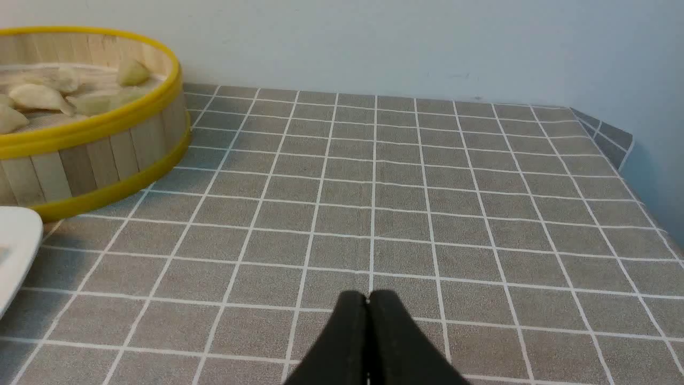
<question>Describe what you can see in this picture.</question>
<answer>A mostly empty grey surface with a grid of light lines, a round yellow-rimmed container holding pale items at the left, part of a white object below it, and a dark gripper at the bottom edge.</answer>
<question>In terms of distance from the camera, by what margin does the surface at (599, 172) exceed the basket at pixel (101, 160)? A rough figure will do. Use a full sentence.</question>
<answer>Behind the basket at pixel (101, 160), at a greater camera distance, sits the surface at (599, 172), by 89 mm.</answer>
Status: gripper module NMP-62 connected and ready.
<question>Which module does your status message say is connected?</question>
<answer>NMP-62</answer>
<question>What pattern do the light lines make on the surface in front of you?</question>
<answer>A grid of squares</answer>
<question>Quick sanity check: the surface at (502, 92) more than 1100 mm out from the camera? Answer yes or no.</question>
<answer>No</answer>
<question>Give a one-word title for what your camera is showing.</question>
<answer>Tabletop</answer>
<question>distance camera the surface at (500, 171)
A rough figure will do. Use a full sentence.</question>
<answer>The surface at (500, 171) has a depth from the camera of 461 mm.</answer>
